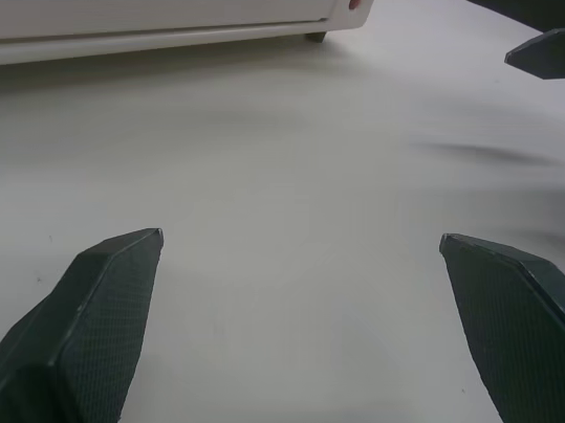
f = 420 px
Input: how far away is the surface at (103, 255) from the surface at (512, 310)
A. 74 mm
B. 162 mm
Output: A. 74 mm
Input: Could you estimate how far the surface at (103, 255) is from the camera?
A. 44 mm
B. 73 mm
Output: B. 73 mm
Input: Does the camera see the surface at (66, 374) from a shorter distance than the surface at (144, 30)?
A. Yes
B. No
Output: A. Yes
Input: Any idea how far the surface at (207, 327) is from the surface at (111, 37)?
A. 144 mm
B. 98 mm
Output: A. 144 mm
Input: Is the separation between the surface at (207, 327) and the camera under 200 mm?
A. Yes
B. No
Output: A. Yes
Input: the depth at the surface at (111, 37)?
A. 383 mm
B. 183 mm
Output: B. 183 mm
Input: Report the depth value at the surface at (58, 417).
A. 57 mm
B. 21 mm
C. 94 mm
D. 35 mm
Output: A. 57 mm
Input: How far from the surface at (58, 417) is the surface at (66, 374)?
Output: 7 mm
